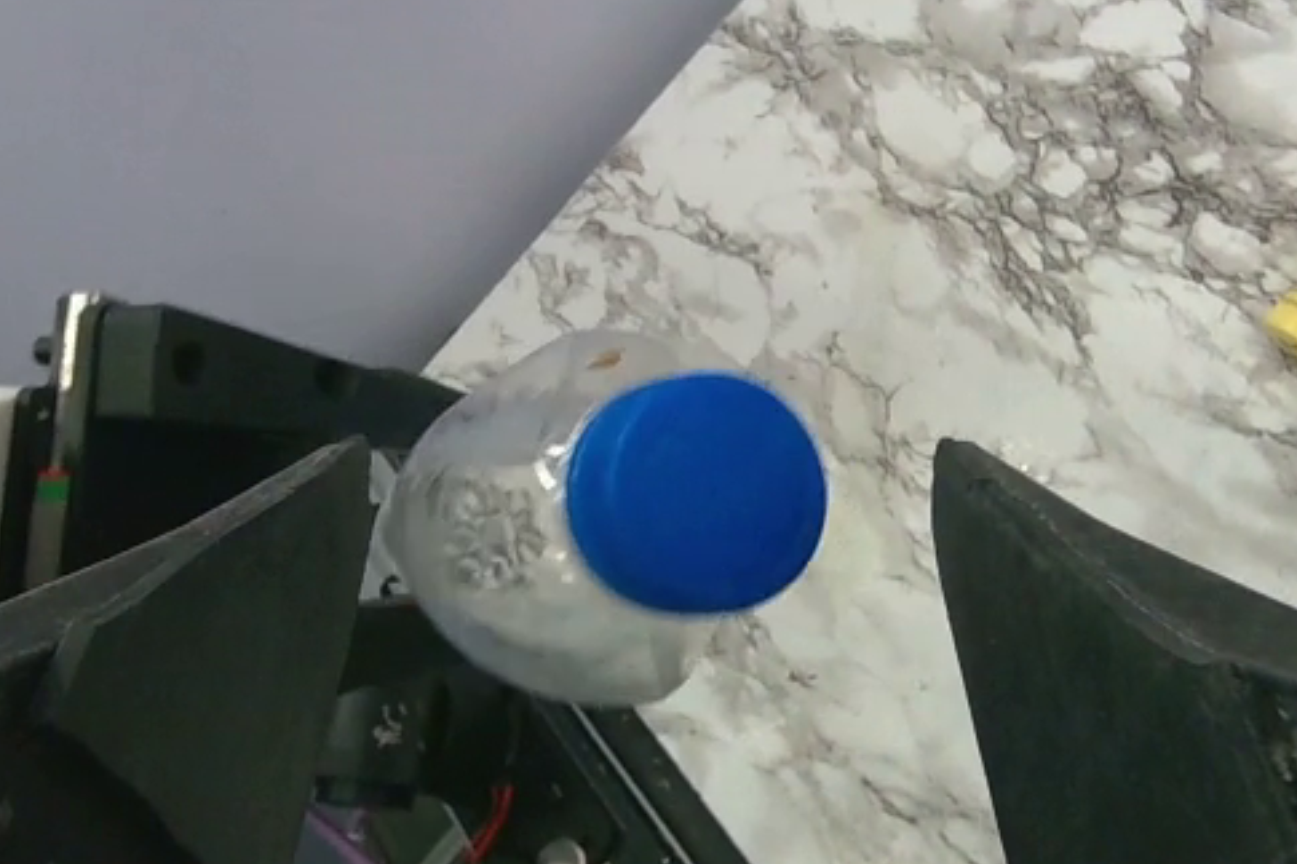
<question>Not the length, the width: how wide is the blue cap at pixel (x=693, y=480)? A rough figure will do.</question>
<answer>3 centimetres</answer>
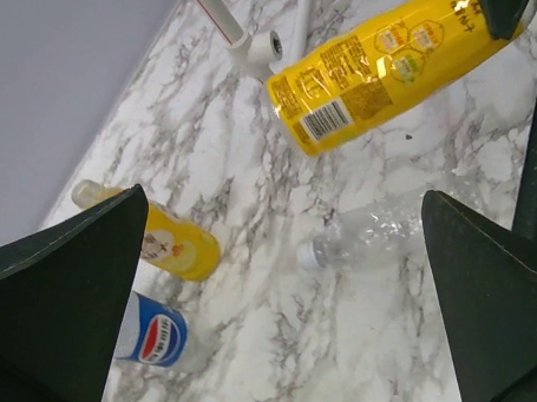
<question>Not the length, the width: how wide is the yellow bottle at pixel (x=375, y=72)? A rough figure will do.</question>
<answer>7 centimetres</answer>
